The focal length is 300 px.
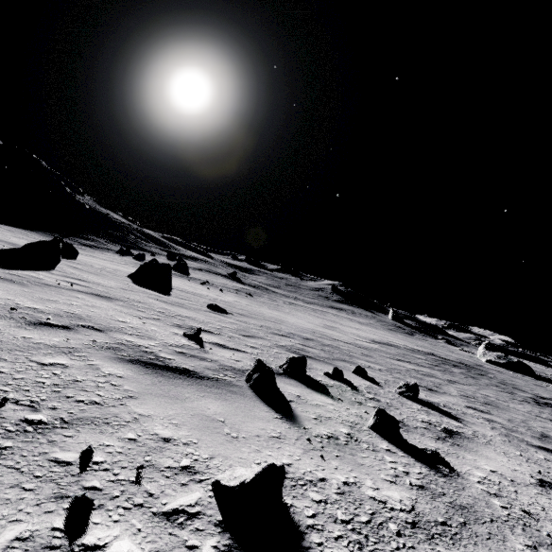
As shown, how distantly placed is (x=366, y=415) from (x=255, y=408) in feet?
5.00

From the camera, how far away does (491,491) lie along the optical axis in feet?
7.59

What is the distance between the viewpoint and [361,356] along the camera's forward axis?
408 inches

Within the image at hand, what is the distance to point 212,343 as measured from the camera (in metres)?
4.69

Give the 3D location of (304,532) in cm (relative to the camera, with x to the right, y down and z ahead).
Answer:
(12, 108, 127)

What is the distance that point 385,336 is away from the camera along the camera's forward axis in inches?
1161

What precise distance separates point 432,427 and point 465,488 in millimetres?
1682

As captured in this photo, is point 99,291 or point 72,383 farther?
point 99,291

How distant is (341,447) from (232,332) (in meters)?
4.62

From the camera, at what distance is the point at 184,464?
58.2 inches

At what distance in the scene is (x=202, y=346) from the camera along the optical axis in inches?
168

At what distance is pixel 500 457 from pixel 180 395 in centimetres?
365

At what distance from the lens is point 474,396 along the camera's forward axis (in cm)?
931

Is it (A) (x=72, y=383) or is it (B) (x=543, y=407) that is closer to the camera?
(A) (x=72, y=383)

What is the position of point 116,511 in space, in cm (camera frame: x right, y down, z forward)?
(-57, 85, 108)

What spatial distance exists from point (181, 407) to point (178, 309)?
19.1 feet

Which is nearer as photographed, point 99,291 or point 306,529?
point 306,529

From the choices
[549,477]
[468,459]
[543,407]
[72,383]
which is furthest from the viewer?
[543,407]

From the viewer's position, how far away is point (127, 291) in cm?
812

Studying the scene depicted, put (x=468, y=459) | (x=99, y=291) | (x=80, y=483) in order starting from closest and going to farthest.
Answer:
(x=80, y=483)
(x=468, y=459)
(x=99, y=291)

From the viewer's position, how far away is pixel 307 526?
1307mm

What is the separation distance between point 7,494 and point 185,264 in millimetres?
36176

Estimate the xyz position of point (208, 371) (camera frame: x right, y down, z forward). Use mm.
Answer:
(-704, 1005, 3135)
